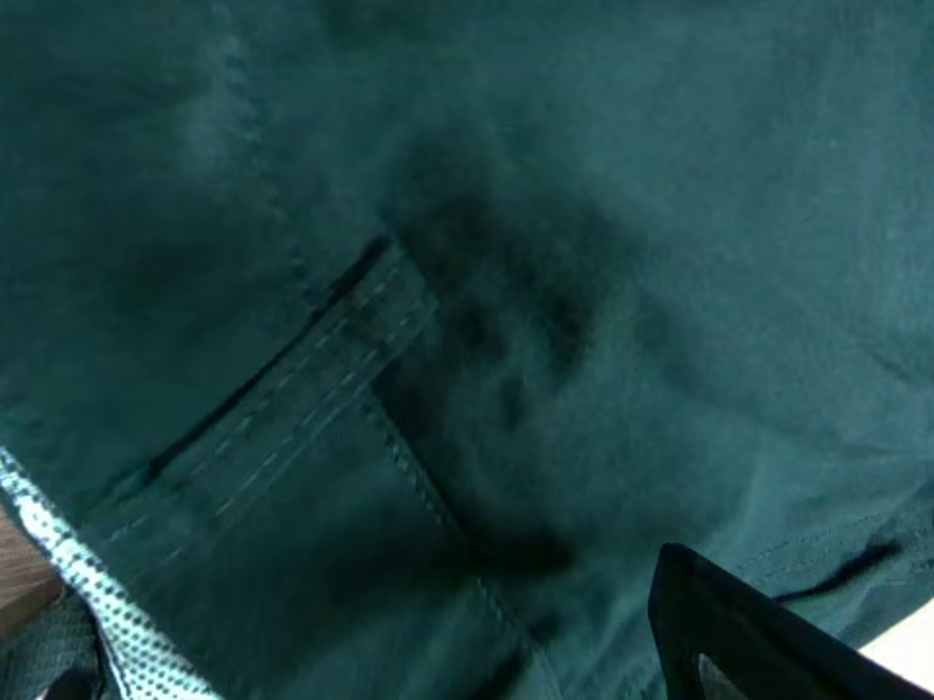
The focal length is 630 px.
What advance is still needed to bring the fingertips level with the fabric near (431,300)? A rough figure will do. 21 mm along the approach axis.
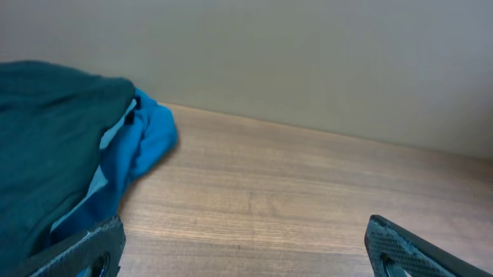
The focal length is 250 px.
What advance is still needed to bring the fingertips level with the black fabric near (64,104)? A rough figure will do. 277 mm along the approach axis.
